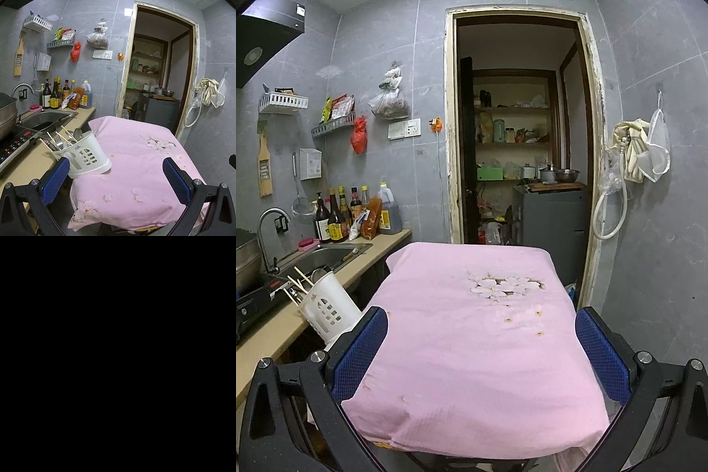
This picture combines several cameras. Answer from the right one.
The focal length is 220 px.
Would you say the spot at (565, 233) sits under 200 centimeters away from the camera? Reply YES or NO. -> YES
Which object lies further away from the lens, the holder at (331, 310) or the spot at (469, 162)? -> the spot at (469, 162)
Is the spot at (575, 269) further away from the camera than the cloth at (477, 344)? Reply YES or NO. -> YES
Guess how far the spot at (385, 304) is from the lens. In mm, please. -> 497 millimeters
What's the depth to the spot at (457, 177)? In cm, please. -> 104 centimeters
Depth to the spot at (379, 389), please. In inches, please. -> 10 inches
